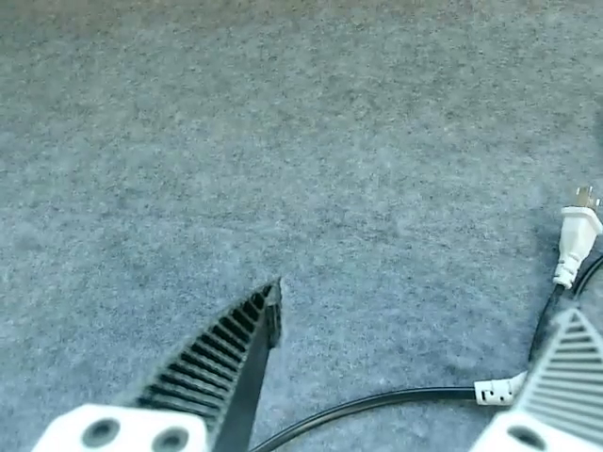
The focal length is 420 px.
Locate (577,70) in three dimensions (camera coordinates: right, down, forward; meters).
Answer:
(0.177, -0.100, 0.271)

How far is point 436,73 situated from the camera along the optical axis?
0.944 feet

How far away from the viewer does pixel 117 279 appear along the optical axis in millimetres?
250

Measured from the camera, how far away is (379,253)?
232 millimetres

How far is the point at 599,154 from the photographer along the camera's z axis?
0.787 ft

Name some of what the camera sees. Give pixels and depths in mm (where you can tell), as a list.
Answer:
- black cord (377, 403)
- plug (577, 231): 205 mm

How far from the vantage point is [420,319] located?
0.694 feet

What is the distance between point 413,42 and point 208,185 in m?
0.178

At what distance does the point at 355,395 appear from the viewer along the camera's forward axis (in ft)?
0.658

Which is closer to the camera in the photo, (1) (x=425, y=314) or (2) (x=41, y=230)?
(1) (x=425, y=314)

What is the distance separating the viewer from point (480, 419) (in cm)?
18.8

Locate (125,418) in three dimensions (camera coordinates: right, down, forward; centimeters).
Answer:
(-3.0, 3.3, 7.4)

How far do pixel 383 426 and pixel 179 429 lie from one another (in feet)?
0.471

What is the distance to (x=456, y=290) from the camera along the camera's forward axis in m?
0.216

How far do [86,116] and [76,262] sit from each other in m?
0.125

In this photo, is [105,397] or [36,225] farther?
[36,225]

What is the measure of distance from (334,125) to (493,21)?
14.2cm
